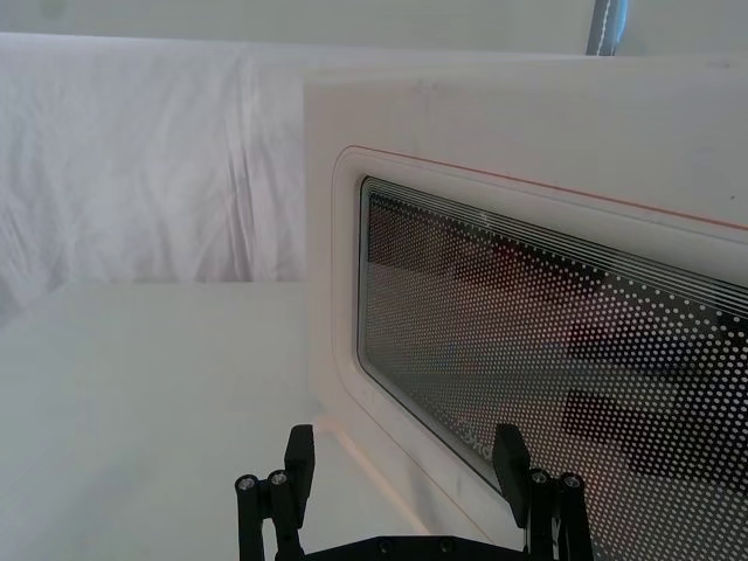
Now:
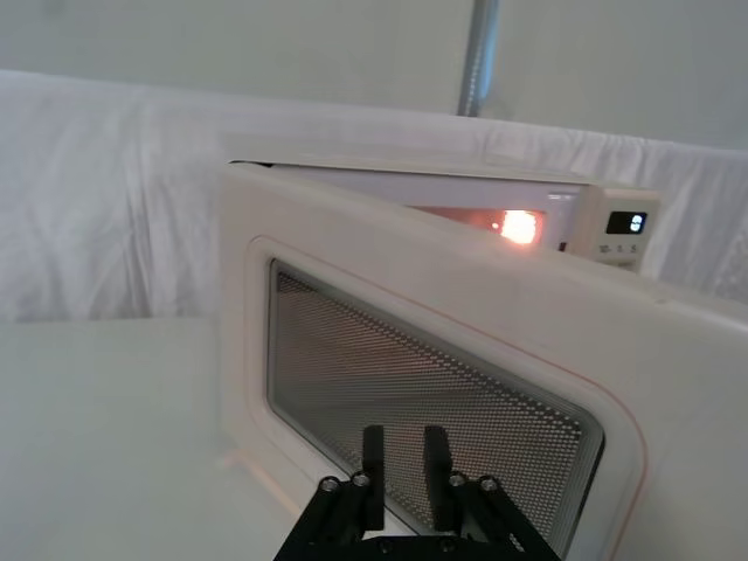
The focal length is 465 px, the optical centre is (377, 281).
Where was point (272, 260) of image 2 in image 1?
[364, 178]
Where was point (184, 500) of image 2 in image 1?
[264, 463]
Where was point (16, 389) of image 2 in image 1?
[121, 341]
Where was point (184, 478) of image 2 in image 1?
[266, 440]
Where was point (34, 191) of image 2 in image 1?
[146, 155]
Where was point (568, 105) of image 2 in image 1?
[732, 42]
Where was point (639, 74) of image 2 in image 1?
out of view
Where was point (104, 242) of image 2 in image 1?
[209, 206]
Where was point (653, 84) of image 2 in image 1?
out of view
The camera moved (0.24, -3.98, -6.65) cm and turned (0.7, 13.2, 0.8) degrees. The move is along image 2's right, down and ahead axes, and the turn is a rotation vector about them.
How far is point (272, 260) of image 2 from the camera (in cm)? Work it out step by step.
Match in image 1: (364, 178)
Lens distortion: small
With the camera's turn undone = (364, 178) rotated by (-0.7, -13.2, -0.8) degrees = (253, 182)
Parallax in y = 182 − 260 = -78 px
Pixels from centre = 182 − 281 = -99 px
Depth = (focal length × move down − pixels from centre × move ahead) ÷ parallax = (465 × (-3.98) − (-99) × (-6.65)) ÷ (-78) = (-1850.7 − 658.35) ÷ (-78) = -2509.05 ÷ (-78) = 32.2 cm
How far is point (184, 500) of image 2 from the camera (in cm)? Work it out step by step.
Match in image 1: (264, 463)
Lens distortion: small
With the camera's turn undone = (264, 463) rotated by (-0.7, -13.2, -0.8) degrees = (144, 489)
Parallax in x = 144 − 184 = -40 px
Pixels from centre = 144 − 377 = -233 px
Depth = (focal length × move right − pixels from centre × move ahead) ÷ parallax = (465 × 0.24 − (-233) × (-6.65)) ÷ (-40) = (111.6 − 1549.45) ÷ (-40) = -1437.85 ÷ (-40) = 35.9 cm
